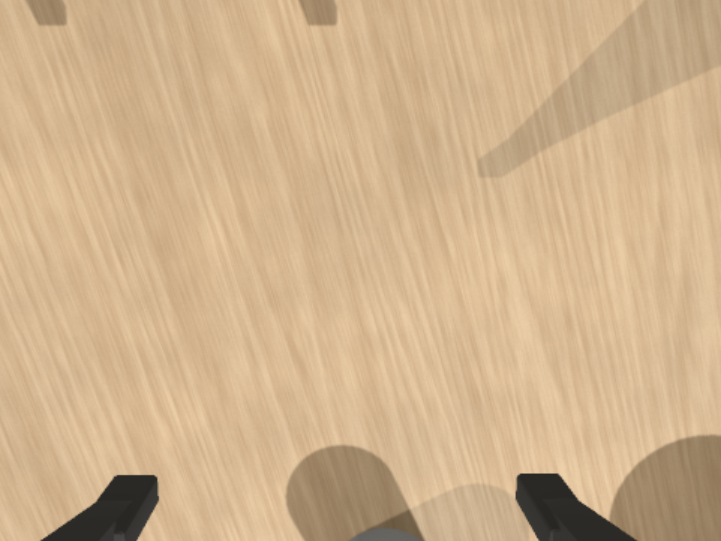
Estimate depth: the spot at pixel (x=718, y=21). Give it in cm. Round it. The spot at pixel (x=718, y=21) lies at roughly 29 cm from the camera.
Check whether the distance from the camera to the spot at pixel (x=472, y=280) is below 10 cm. No.
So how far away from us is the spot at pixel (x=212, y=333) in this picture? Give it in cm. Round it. The picture puts the spot at pixel (x=212, y=333) at a depth of 30 cm.
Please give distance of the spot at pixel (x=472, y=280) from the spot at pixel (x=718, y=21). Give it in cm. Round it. The distance separating the spot at pixel (x=472, y=280) and the spot at pixel (x=718, y=21) is roughly 14 cm.
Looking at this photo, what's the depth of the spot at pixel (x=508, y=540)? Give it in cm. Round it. The estimated depth of the spot at pixel (x=508, y=540) from the camera is 32 cm.
